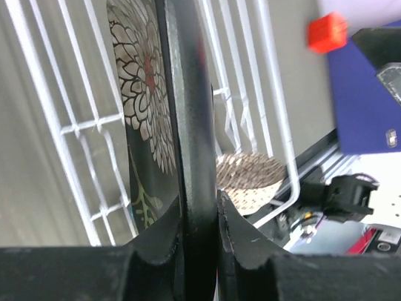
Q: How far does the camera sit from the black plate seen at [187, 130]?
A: 2.9 inches
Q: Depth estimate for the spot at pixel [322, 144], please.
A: 28.2 inches
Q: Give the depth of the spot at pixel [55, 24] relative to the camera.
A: 13.6 inches
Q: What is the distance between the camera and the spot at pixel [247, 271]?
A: 1.7 inches
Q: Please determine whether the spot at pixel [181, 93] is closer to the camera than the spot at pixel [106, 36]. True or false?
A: true
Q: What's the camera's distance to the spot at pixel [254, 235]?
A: 3.5 inches
